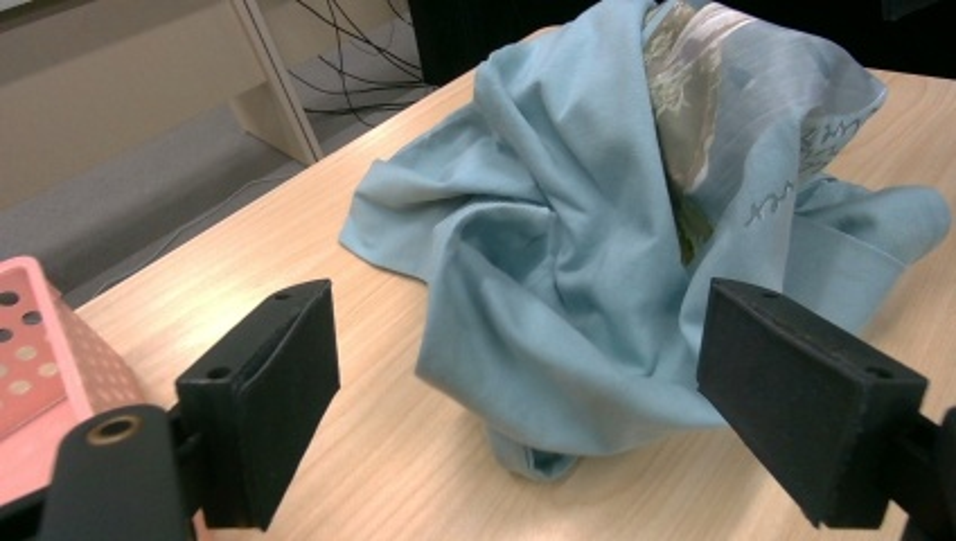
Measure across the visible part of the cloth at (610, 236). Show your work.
Actual size ≈ 18.3 cm
Endpoints: (418, 372), (855, 66)
Size in the image = √((855 − 418)² + (372 − 66)²) = 533 px
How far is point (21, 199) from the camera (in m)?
1.179
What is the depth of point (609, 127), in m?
0.208
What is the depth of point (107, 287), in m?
1.487
